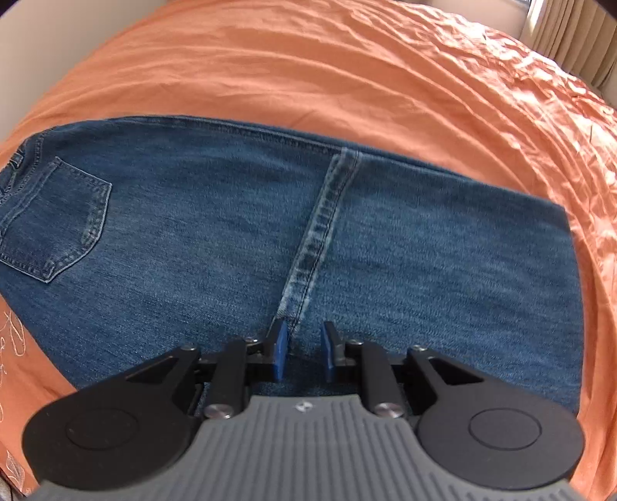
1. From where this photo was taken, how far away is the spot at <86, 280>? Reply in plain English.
Along the camera's viewing axis, the spot at <86, 280> is 192 millimetres out.
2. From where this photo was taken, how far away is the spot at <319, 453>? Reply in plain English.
Along the camera's viewing axis, the spot at <319, 453> is 46 millimetres out.
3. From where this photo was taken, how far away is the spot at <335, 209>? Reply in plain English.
Along the camera's viewing axis, the spot at <335, 209> is 228 millimetres out.
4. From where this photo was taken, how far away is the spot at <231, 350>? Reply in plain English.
Along the camera's viewing axis, the spot at <231, 350> is 89 millimetres out.
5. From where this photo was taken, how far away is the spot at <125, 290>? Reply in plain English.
Along the camera's viewing axis, the spot at <125, 290> is 190 millimetres out.
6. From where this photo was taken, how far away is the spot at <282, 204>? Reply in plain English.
Along the camera's viewing axis, the spot at <282, 204> is 231 millimetres out.
